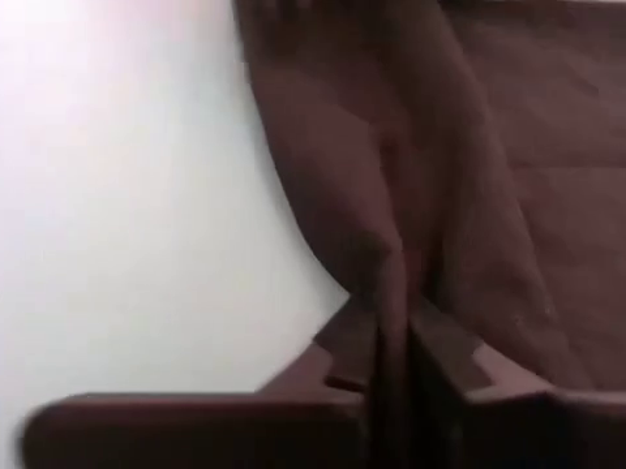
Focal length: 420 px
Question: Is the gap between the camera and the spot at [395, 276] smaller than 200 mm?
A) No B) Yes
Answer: B

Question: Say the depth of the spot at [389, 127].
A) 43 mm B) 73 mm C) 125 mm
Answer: C

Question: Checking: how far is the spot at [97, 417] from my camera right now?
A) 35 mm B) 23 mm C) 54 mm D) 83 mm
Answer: A

